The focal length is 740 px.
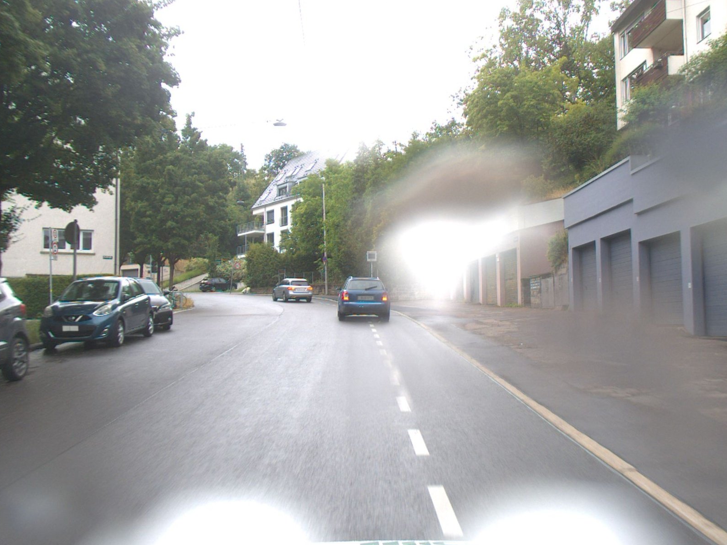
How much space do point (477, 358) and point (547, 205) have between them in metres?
20.3

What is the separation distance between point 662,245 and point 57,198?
51.7ft

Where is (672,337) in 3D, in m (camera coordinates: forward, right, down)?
(15.46, 6.56, 1.31)

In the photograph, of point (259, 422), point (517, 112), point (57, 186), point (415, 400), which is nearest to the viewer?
point (259, 422)

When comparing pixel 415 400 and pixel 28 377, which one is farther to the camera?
pixel 28 377

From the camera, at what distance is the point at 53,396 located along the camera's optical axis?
973cm

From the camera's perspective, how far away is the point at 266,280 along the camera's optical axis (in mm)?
69647

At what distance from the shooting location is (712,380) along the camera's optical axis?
9454 mm

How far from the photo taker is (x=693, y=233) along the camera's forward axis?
1618 centimetres

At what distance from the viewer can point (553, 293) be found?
27.6 meters

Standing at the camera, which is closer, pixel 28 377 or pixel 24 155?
pixel 28 377

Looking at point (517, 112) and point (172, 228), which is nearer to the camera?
point (517, 112)

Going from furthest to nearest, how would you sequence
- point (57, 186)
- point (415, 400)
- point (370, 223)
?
point (370, 223), point (57, 186), point (415, 400)

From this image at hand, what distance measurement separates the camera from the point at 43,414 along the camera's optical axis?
8.24 metres

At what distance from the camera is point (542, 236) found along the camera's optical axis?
105 ft

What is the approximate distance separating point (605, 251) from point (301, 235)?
4781 cm

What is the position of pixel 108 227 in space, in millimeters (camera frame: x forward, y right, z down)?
(44402, -15281, -2558)

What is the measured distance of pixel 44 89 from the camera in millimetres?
14754

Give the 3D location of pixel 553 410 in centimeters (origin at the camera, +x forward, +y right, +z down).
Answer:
(811, 210, 145)

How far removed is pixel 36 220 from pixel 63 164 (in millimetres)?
24639

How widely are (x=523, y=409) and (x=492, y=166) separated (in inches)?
1280

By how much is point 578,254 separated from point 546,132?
15255mm

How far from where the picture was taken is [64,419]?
25.8 ft
